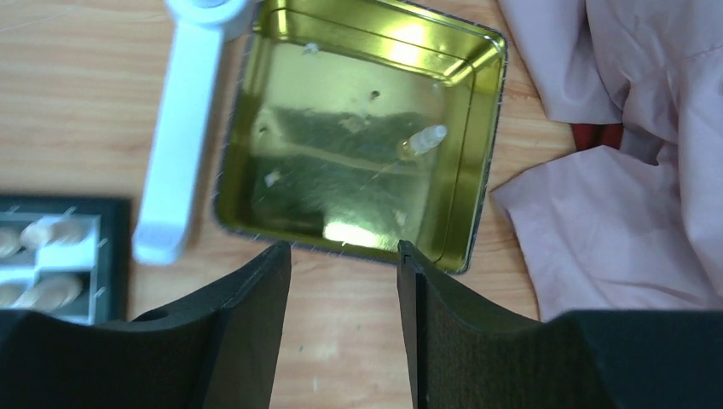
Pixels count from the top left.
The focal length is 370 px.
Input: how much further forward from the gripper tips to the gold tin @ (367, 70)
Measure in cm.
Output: 18.1 cm
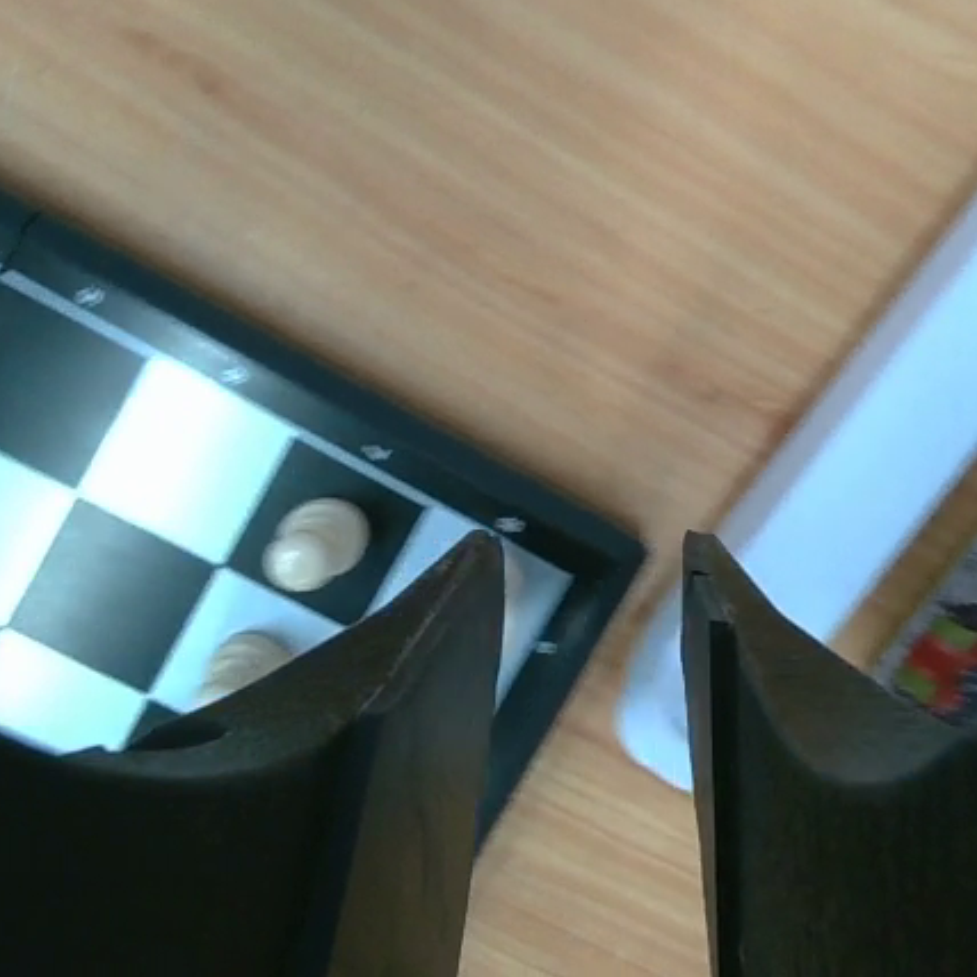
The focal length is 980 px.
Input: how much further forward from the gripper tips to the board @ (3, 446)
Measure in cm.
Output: 4.1 cm
